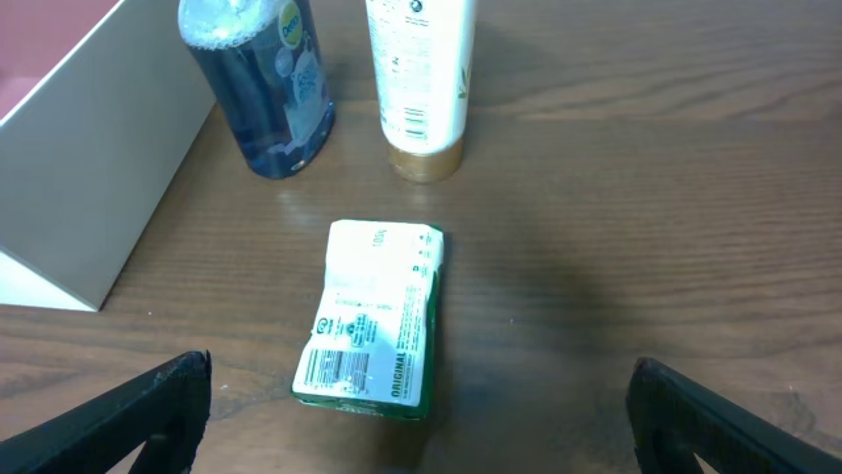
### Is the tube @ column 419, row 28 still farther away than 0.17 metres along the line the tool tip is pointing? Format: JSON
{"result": false}

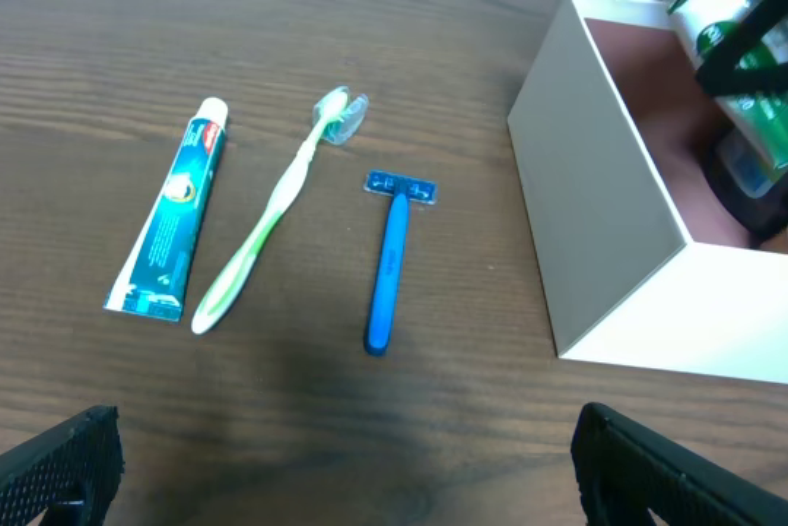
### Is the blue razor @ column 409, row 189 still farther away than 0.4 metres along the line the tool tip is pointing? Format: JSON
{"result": false}

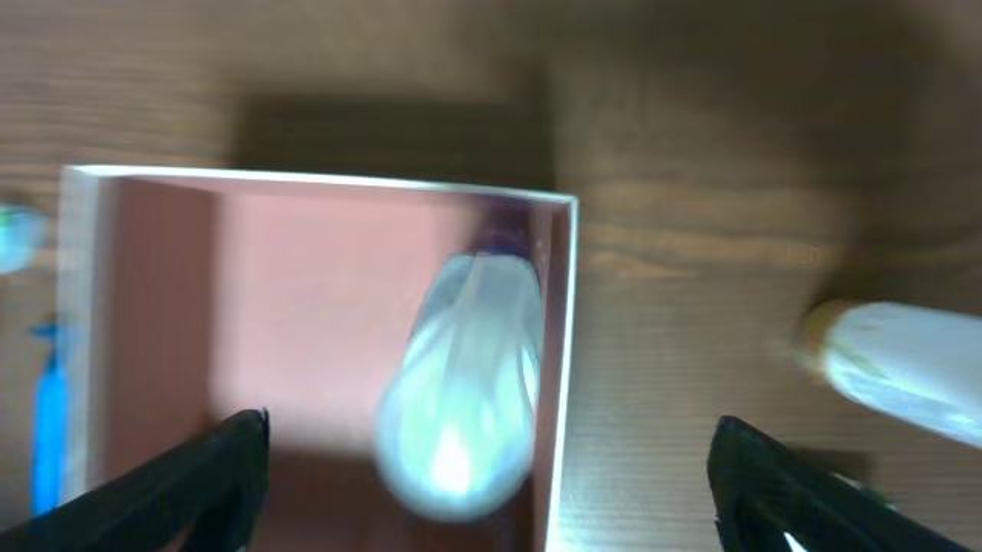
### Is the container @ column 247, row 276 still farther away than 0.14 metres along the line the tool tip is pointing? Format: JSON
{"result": true}

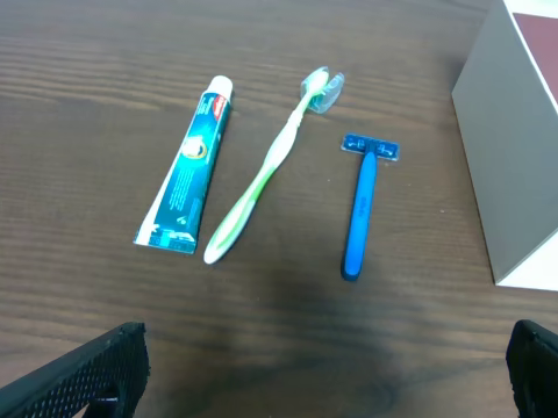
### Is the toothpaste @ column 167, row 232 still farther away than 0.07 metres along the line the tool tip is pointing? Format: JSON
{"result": true}

